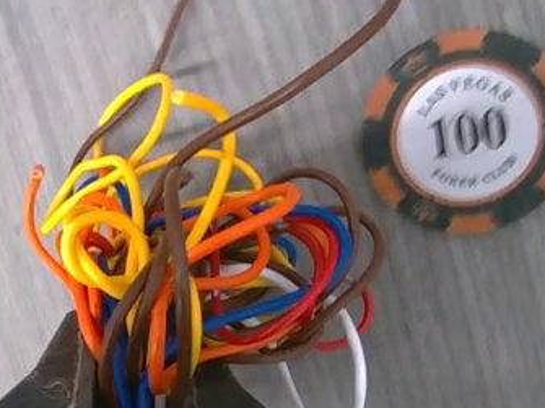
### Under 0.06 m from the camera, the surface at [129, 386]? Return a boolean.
False

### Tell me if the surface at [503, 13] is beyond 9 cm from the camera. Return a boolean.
True

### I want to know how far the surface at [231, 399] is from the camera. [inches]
3.9 in.

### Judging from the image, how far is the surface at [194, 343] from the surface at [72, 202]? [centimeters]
4.2 cm.

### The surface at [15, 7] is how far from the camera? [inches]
6.3 in.

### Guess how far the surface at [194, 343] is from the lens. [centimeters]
10.8 cm.

